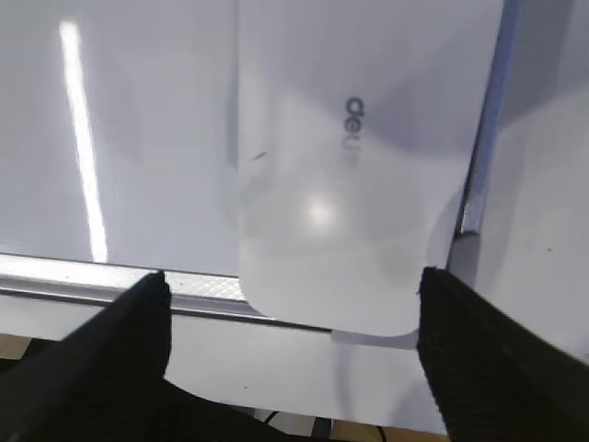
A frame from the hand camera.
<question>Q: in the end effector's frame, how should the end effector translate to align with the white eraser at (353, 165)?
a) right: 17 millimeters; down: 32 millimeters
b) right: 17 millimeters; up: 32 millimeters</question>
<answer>b) right: 17 millimeters; up: 32 millimeters</answer>
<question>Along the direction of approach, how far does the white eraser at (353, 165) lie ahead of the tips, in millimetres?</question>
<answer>15 millimeters.</answer>
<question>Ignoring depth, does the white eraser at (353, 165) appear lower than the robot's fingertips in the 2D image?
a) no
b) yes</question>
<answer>a) no</answer>
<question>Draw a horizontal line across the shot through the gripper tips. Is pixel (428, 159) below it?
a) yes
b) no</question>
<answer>b) no</answer>
